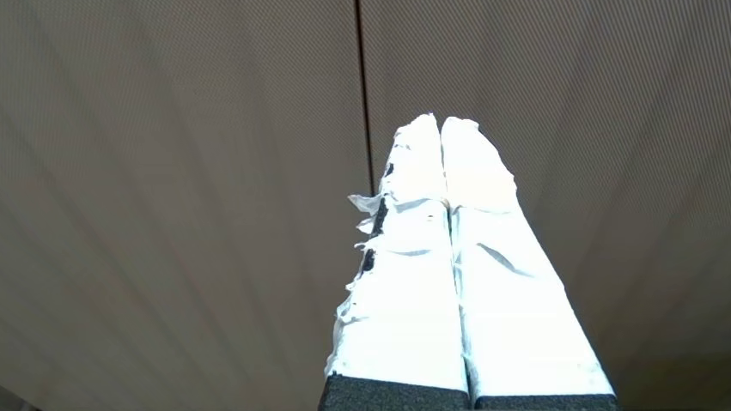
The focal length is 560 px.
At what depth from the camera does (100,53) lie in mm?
261

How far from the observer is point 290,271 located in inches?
16.37

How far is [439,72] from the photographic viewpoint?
10.25 inches

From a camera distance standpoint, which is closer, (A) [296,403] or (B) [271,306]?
(B) [271,306]

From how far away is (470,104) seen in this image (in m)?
0.276

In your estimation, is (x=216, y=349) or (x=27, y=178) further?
(x=216, y=349)

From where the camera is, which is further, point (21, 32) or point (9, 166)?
point (9, 166)

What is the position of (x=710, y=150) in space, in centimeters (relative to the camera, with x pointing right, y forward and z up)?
(19.2, 29.8, 3.0)

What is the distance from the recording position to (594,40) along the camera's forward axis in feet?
0.797

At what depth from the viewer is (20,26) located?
0.251 meters

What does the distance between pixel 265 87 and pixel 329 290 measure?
0.206 m

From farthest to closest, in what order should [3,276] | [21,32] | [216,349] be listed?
1. [216,349]
2. [3,276]
3. [21,32]

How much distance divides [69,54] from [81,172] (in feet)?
0.294

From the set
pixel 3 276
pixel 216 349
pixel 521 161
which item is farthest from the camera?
pixel 216 349

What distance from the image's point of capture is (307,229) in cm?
37.1

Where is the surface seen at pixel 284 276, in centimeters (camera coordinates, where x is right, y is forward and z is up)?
(-5.9, 42.3, -5.2)

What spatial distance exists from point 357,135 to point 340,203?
0.063 meters

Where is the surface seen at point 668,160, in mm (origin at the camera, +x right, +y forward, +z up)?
(171, 305, 26)

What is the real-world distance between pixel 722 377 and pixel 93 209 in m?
0.609

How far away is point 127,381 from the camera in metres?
0.607

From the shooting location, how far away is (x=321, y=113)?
28.6cm

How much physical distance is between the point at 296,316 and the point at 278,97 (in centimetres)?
24.8

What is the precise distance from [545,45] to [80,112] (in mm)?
234
